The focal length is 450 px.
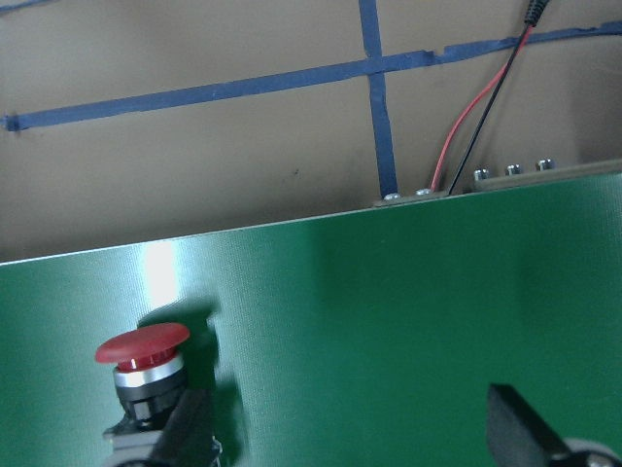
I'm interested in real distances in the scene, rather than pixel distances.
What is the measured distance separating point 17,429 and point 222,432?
4.11 inches

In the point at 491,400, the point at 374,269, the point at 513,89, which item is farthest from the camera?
the point at 513,89

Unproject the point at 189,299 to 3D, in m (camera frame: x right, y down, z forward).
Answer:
(-0.059, 0.031, 0.214)

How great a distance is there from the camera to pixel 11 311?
0.223 m

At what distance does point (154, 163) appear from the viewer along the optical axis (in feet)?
0.943

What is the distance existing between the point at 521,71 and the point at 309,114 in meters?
0.127

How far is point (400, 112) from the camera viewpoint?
27.3cm

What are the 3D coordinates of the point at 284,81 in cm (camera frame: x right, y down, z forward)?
(-1.8, -9.4, 27.9)

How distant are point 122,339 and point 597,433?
21.6cm

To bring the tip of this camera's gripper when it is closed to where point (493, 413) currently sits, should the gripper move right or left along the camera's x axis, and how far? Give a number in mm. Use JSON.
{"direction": "right", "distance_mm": 44}

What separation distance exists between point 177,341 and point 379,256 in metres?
0.101

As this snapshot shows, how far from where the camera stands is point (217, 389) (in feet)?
0.700

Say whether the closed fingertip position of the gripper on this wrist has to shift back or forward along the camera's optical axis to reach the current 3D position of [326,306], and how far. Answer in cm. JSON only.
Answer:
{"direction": "forward", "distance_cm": 4.8}

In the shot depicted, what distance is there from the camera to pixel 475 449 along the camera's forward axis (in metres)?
0.201

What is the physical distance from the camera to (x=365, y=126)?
0.275 meters

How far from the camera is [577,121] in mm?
263

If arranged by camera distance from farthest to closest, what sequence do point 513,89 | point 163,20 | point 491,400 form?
point 163,20
point 513,89
point 491,400

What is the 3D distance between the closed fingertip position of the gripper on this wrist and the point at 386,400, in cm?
5.3

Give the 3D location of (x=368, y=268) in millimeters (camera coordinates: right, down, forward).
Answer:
(26, 16, 207)

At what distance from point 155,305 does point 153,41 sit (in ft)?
0.570

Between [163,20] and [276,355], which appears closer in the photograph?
[276,355]

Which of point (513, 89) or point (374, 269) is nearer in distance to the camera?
point (374, 269)

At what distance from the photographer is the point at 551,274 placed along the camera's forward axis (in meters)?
0.199

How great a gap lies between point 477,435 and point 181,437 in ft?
0.466

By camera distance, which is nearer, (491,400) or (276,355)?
(491,400)

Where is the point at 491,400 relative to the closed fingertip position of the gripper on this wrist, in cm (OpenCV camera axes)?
(4.4, -0.6, -2.0)

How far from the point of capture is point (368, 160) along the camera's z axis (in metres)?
0.275
